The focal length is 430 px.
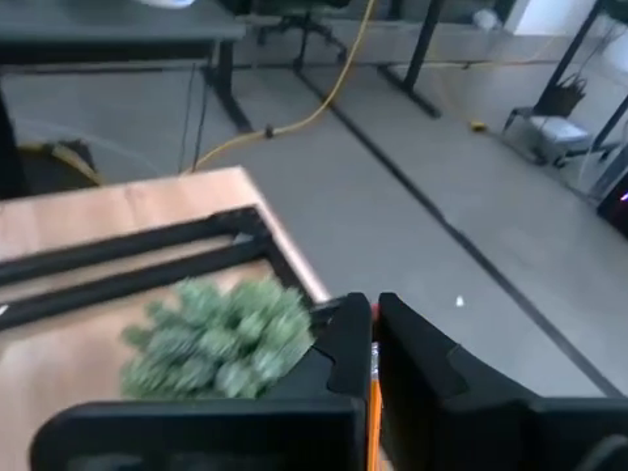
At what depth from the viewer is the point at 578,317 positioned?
5.758 feet

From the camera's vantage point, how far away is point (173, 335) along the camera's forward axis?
11.47 inches

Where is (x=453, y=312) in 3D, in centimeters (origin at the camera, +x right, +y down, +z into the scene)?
(54.1, 29.6, 161.8)

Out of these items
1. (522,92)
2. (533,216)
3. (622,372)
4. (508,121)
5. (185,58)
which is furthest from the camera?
(522,92)

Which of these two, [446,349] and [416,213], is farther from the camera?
[416,213]

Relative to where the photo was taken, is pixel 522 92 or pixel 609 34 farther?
pixel 522 92

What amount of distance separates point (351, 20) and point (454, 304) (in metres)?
2.633

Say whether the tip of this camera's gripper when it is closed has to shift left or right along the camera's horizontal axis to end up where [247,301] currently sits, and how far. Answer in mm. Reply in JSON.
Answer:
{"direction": "left", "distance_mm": 65}

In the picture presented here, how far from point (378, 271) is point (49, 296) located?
136.8 centimetres

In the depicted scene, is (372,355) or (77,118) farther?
(77,118)

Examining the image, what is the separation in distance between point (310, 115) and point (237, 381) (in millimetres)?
2269

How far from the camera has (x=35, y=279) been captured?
1.438 ft

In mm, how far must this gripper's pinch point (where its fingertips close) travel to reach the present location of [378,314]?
18

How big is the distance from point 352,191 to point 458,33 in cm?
293.6

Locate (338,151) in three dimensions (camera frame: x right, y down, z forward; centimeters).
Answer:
(13.0, -44.0, 222.1)

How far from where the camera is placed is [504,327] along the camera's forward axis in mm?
1619

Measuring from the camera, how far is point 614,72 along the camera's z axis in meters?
3.275

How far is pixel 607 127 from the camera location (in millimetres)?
2349

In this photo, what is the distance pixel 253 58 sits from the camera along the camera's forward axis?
2734 mm

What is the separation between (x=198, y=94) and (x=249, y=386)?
7.270 ft

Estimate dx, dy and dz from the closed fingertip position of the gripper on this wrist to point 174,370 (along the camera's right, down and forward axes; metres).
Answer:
(-0.109, 0.071, 0.178)

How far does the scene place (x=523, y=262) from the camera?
192.7cm

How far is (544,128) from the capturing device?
8.656 feet

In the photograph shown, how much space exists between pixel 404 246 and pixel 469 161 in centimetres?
96.8

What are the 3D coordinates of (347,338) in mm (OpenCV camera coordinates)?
(6, 19, 78)

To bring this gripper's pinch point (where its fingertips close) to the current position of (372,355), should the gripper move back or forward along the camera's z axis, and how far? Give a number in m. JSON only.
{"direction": "back", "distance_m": 0.033}

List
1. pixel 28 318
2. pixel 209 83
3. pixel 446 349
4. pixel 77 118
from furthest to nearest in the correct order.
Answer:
pixel 209 83 → pixel 77 118 → pixel 28 318 → pixel 446 349
